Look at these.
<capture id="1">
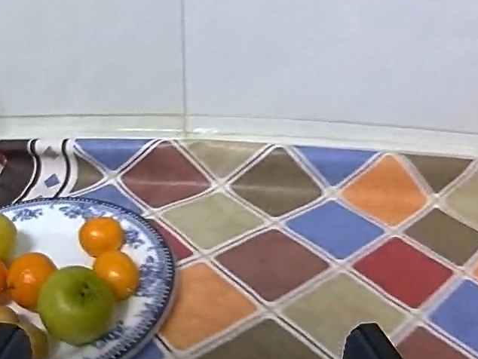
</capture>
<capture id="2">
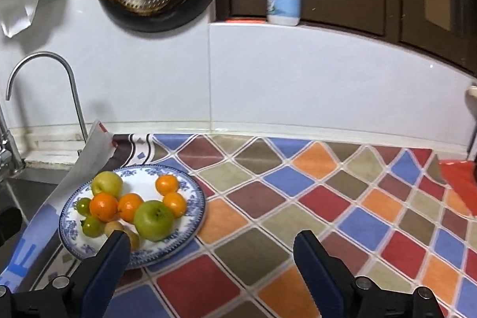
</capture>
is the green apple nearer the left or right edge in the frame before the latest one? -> left
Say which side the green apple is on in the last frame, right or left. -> left
